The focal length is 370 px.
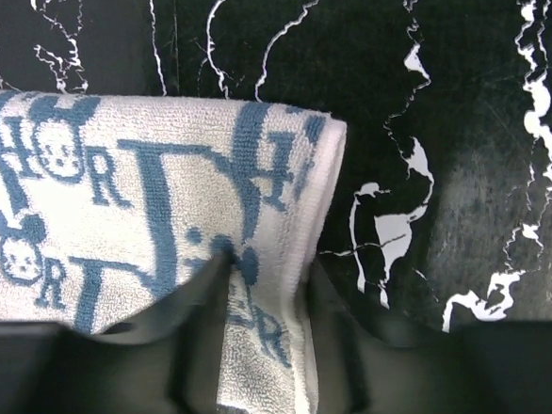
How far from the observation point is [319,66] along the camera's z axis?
0.449 feet

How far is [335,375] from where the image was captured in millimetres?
84

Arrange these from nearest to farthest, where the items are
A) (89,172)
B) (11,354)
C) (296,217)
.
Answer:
(11,354) → (296,217) → (89,172)

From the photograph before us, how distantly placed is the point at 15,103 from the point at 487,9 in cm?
17.8

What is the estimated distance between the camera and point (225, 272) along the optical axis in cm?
12.9

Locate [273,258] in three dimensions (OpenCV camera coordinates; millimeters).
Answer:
(-1, 18, 127)

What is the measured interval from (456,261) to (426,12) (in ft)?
0.29

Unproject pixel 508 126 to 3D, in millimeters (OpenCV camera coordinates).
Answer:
(78, -27, 124)

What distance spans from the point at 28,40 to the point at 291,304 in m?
0.17

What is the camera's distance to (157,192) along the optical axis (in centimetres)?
13.8

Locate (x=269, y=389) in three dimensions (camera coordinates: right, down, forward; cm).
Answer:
(-0.2, 7.1, 14.2)

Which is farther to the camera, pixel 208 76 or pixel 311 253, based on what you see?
pixel 208 76

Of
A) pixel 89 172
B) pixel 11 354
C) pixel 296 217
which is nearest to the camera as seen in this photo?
pixel 11 354

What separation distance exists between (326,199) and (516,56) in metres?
0.08

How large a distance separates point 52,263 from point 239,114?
111mm

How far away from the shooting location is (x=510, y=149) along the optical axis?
12.5 centimetres

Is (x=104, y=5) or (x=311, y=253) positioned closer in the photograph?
(x=311, y=253)

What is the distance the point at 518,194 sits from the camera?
127mm

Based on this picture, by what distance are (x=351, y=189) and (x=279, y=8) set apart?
0.238 feet

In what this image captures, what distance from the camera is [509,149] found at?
12.5 cm

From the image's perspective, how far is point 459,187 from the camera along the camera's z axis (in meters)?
0.13

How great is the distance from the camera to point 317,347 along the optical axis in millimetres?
114
